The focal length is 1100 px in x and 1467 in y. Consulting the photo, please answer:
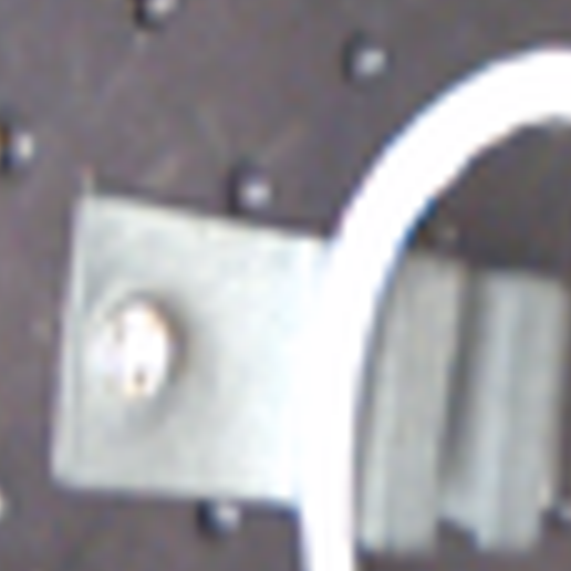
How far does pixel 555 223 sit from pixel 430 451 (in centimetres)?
5.7

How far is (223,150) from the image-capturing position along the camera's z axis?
0.15 m

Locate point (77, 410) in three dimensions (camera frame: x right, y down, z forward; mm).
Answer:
(-26, 12, 136)

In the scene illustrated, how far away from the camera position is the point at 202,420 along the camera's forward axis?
0.14 metres

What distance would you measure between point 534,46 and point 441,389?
0.197 ft

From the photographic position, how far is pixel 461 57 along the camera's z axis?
0.17 m

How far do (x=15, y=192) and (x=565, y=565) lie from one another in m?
0.11

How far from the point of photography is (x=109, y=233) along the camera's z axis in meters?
0.14

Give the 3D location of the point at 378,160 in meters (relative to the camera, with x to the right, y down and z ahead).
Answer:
(0.014, -0.014, 0.160)

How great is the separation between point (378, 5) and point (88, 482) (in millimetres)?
67

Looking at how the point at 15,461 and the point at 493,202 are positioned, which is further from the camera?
the point at 493,202

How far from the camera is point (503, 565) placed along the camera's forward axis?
17.7cm

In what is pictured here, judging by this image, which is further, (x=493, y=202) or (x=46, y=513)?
(x=493, y=202)

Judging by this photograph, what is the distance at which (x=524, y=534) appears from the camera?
14.2cm

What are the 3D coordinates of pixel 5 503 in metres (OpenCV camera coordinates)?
(-0.036, 0.021, 0.136)

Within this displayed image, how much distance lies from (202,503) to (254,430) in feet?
0.04

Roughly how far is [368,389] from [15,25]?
0.06 metres

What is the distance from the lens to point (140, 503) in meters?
0.14

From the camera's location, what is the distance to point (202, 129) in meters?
0.15

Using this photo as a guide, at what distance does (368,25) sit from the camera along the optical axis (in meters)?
0.16

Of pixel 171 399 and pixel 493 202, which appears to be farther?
pixel 493 202
